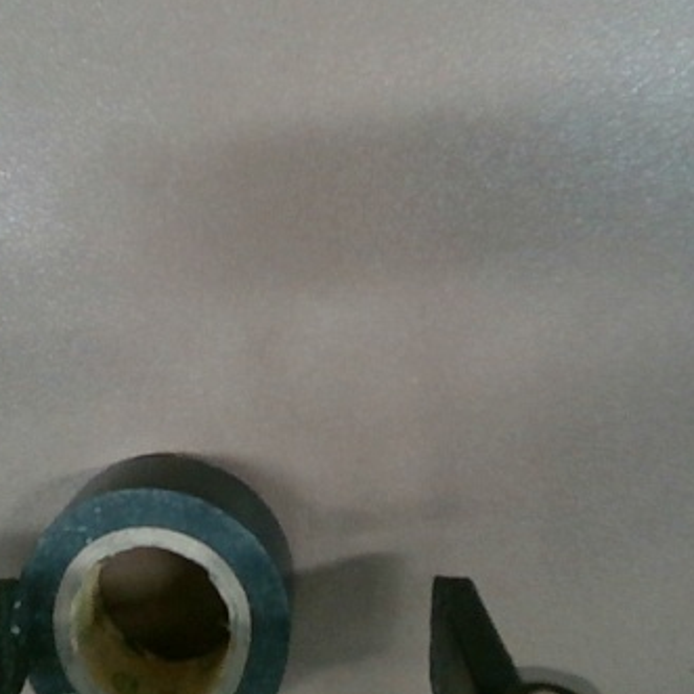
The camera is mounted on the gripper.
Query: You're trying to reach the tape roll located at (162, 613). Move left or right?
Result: left
